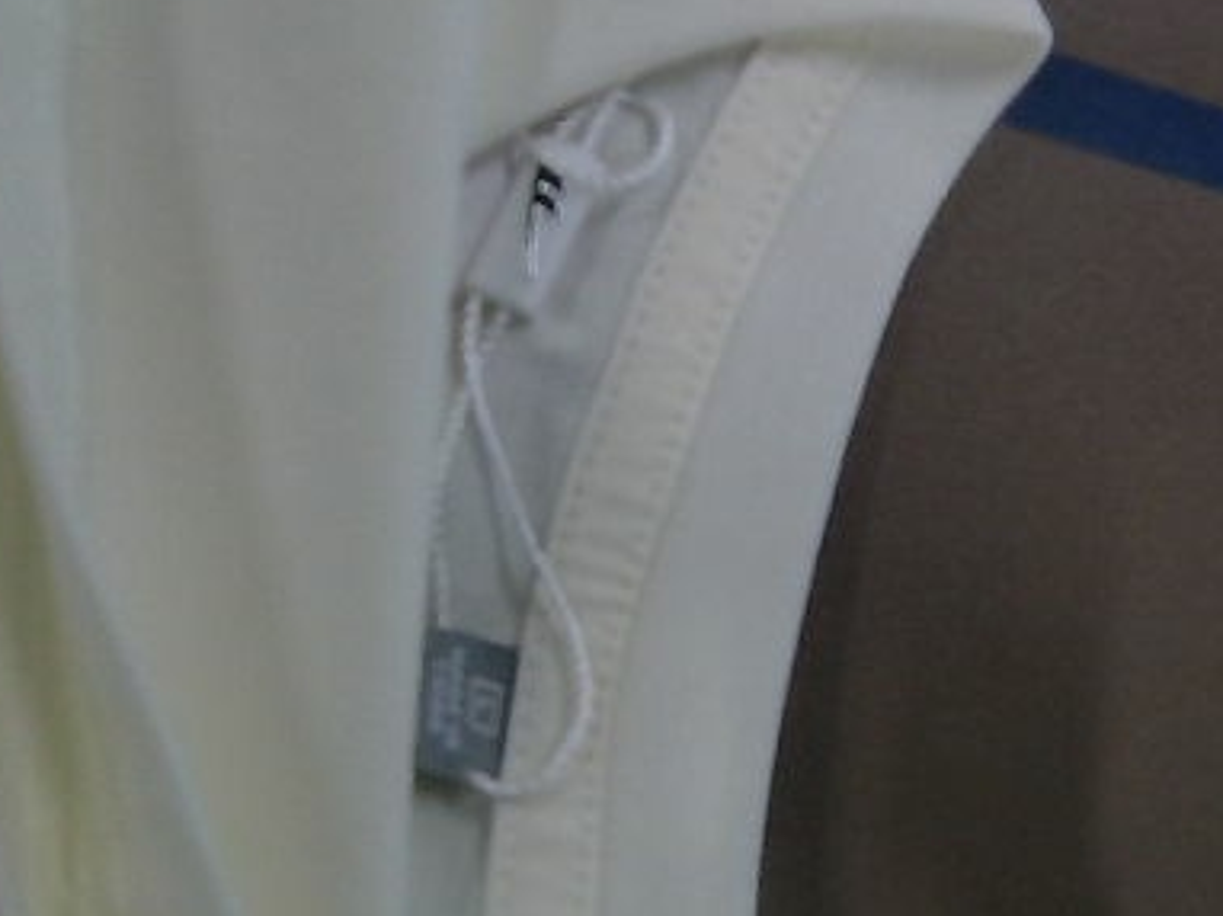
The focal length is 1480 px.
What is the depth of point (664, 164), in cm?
15.7
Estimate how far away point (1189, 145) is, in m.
0.18
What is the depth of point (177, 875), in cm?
13.9
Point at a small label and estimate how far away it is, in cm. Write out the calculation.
Location: (472, 674)
Edges: (455, 781), (474, 638)
Apparent size = √((474 − 455)² + (781 − 638)²) = 144 px
Real size ≈ 1.5 cm
Distance = focal length × real size ÷ apparent size = 1480 × 1.5 ÷ 144 = 15.4 cm
